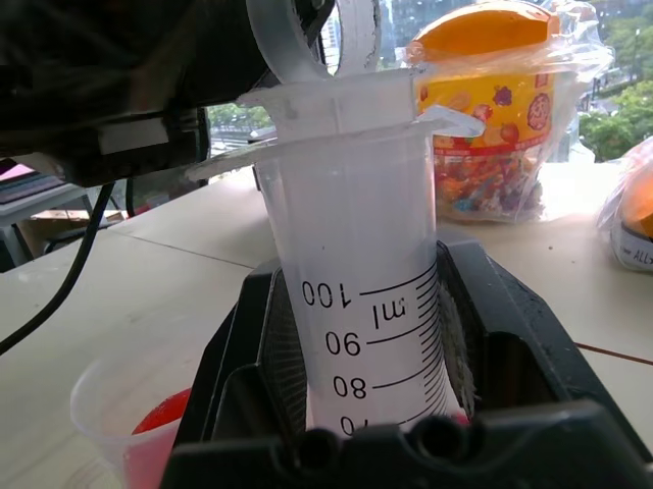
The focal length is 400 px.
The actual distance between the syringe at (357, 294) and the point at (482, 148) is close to 0.401 m.
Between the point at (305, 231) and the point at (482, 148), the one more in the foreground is the point at (305, 231).
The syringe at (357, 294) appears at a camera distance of 0.074 m.
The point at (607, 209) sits 0.375 m from the camera.
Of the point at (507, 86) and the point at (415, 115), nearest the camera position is the point at (415, 115).
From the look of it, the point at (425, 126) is 0.072 m from the camera.
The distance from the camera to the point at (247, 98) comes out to 0.069 m.
